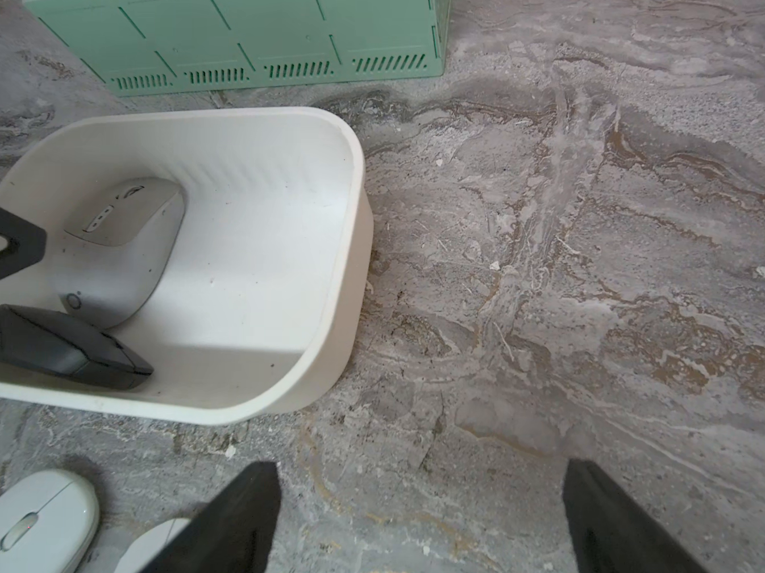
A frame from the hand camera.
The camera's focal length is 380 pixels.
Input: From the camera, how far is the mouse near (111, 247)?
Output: 0.250 metres.
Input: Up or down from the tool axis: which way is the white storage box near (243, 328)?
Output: Down.
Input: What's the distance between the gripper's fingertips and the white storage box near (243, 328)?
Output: 0.193 metres.
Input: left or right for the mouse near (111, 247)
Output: Left.
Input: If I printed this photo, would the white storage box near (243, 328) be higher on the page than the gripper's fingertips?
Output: Yes.
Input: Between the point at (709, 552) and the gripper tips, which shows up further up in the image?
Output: The gripper tips.
